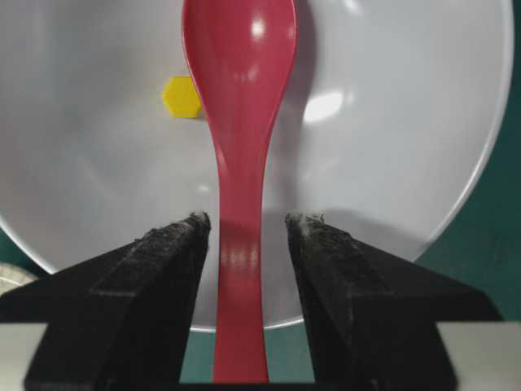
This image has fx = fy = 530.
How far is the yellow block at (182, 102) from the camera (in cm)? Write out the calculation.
True size ≈ 1.5 cm
Edge pixels: (171, 77), (189, 117)
Apparent size = √((189 − 171)² + (117 − 77)²) = 44 px
Depth = focal length × true size / apparent size = 530 × 1.5 / 44 = 18.1 cm
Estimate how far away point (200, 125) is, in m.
0.19
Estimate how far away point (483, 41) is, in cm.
14.0
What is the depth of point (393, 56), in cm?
17.0
